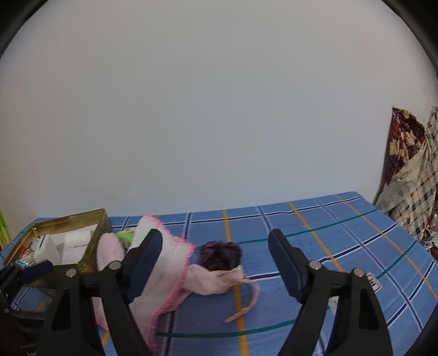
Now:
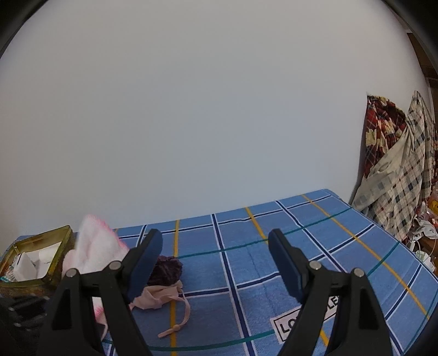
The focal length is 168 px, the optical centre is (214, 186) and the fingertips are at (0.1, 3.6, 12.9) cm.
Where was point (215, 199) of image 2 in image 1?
[254, 191]
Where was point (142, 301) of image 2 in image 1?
[205, 286]
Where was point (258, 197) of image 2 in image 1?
[298, 193]
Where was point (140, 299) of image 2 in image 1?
[203, 284]
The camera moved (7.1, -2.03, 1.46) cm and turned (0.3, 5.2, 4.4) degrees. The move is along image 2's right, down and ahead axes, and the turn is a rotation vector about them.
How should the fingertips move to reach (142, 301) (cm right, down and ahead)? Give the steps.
In image 1: (205, 286)
Lens distortion: too large to triangulate
Depth ~ 14.6 cm
Right of the camera ~ -8.3 cm
Down from the camera ~ 13.2 cm
Offset = (right, down, depth) - fingertips = (-8.3, 13.2, 14.6) - (0.1, 3.6, 12.9) = (-8.4, 9.6, 1.7) cm
Would the fingertips close on that exact spot? no
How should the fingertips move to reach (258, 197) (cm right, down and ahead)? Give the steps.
In image 1: (298, 193)
Lens distortion: too large to triangulate
Depth ~ 37.0 cm
Right of the camera ~ 10.0 cm
Down from the camera ~ 2.4 cm
Offset = (right, down, depth) - fingertips = (10.0, 2.4, 37.0) - (0.1, 3.6, 12.9) = (9.9, -1.2, 24.1) cm
Would the fingertips close on that exact spot? no
